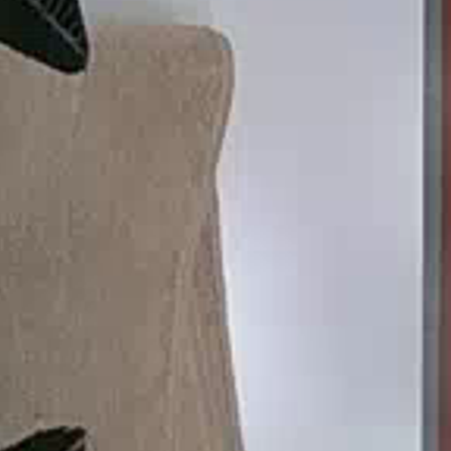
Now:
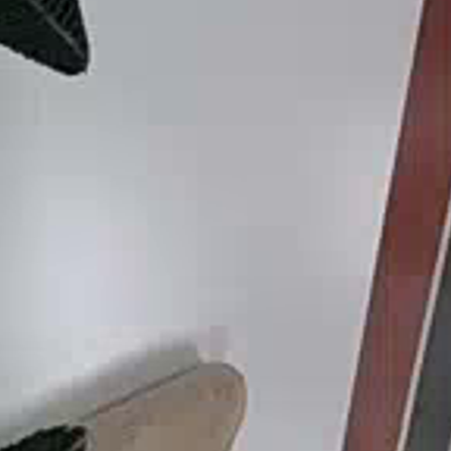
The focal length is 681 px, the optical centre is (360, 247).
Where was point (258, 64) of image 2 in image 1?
out of view
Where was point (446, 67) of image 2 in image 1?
out of view
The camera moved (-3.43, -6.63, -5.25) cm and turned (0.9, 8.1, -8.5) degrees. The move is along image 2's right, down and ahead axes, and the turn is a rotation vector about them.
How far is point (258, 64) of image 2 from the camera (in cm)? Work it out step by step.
In image 1: out of view, so can't triangulate
Estimated depth ≈ 40.7 cm
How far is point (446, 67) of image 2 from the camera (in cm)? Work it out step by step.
In image 1: out of view, so can't triangulate
Estimated depth ≈ 281.5 cm
